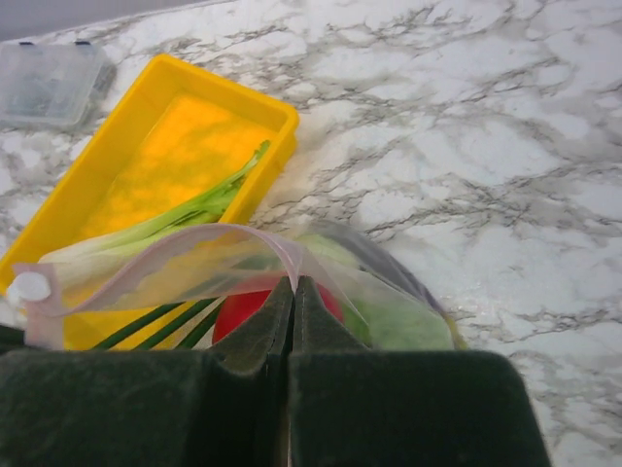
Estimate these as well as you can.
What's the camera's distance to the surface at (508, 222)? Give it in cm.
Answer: It's 41.8 cm away.
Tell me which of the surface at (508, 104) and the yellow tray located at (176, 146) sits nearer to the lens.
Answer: The surface at (508, 104) is closer to the camera.
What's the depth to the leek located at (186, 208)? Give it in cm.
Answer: About 47.3 cm from the camera.
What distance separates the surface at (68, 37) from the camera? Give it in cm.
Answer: Approximately 67.8 cm.
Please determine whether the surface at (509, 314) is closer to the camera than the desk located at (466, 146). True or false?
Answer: true
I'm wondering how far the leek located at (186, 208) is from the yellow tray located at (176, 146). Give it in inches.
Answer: Best guess: 4.8 in.
